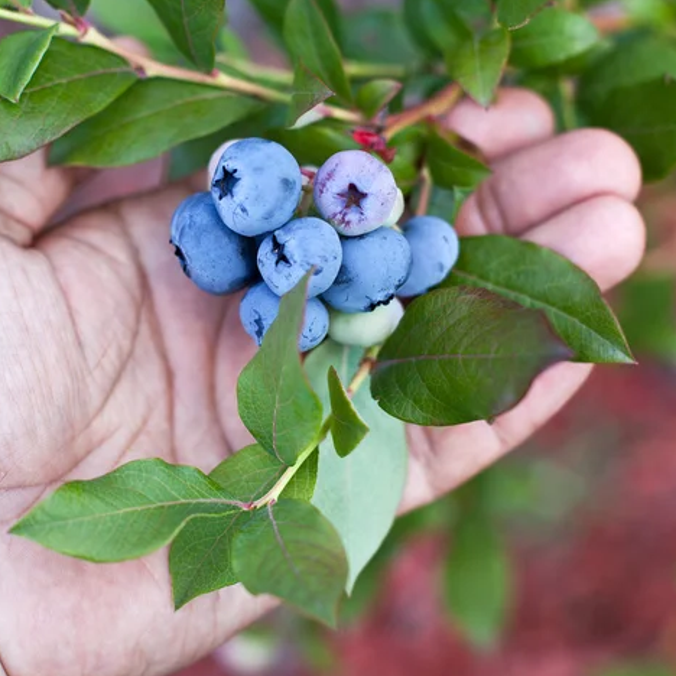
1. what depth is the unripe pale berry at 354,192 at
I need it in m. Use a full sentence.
The distance from the camera to the unripe pale berry at 354,192 is 0.215 m.
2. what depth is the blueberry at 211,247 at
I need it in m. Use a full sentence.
The distance from the camera to the blueberry at 211,247 is 0.219 m.
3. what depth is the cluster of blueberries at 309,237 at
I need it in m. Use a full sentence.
The distance from the camera to the cluster of blueberries at 309,237 is 0.208 m.
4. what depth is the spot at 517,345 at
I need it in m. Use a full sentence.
The distance from the camera to the spot at 517,345 is 0.203 m.
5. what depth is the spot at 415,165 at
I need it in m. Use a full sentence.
The distance from the camera to the spot at 415,165 is 0.254 m.
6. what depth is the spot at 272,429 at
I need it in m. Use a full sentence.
The distance from the camera to the spot at 272,429 is 0.209 m.
